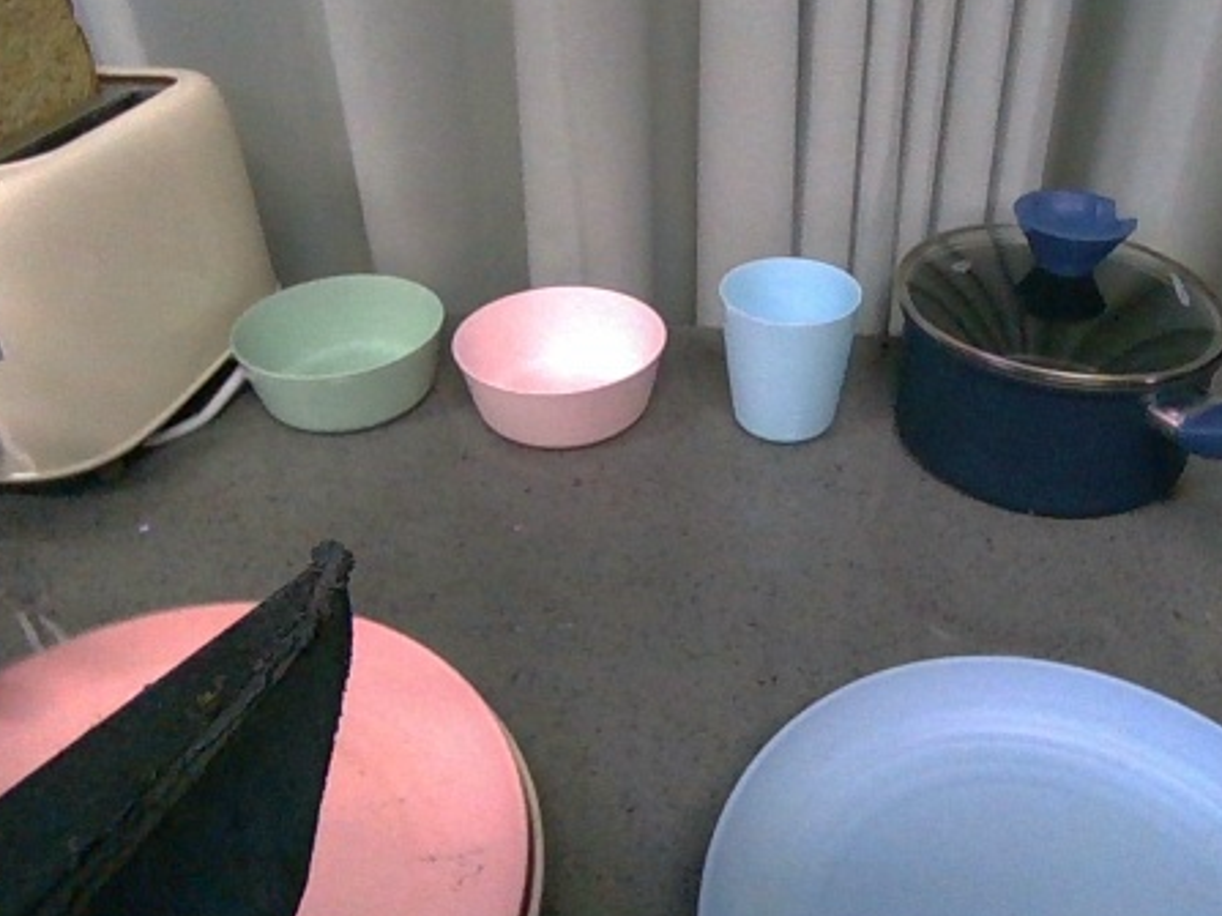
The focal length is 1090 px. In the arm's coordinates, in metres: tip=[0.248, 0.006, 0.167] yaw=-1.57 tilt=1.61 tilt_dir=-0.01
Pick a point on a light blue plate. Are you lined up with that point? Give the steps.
Light blue plate: pixel (1029, 849)
Where the gripper would land if lowered straight down: below the picture
Error right in the picture ≈ 0.100 m
Error up in the picture ≈ 0.177 m
Picture right, in the arm's axes = (cos(yaw), sin(yaw)) = (cos(-1.57), sin(-1.57)) = (0.001, -1.000)
Picture up, in the arm's axes = (-sin(yaw), cos(yaw)) = (1.000, 0.001)
Move = error right × picture right + error up × picture up = 0.100 × (0.001, -1.000) + 0.177 × (1.000, 0.001) = (0.177, -0.100) m
Goal = tip + move = (0.248, 0.006) + (0.177, -0.100) = (0.425, -0.094) m
Distance to move = √(0.177² + (-0.100)²) = 0.203 m
Lined up (within 0.02 m)? 0.203 ≥ 0.02, so no
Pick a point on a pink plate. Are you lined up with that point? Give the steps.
Pink plate: pixel (378, 832)
Where the gripper would land if lowered straight down: below the picture
Error right in the picture ≈ -0.126 m
Error up in the picture ≈ 0.175 m
Picture right, in the arm's axes = (cos(yaw), sin(yaw)) = (cos(-1.57), sin(-1.57)) = (0.001, -1.000)
Picture up, in the arm's axes = (-sin(yaw), cos(yaw)) = (1.000, 0.001)
Move = error right × picture right + error up × picture up = -0.126 × (0.001, -1.000) + 0.175 × (1.000, 0.001) = (0.175, 0.126) m
Goal = tip + move = (0.248, 0.006) + (0.175, 0.126) = (0.423, 0.132) m
Distance to move = √(0.175² + 0.126²) = 0.216 m
Lined up (within 0.02 m)? 0.216 ≥ 0.02, so no
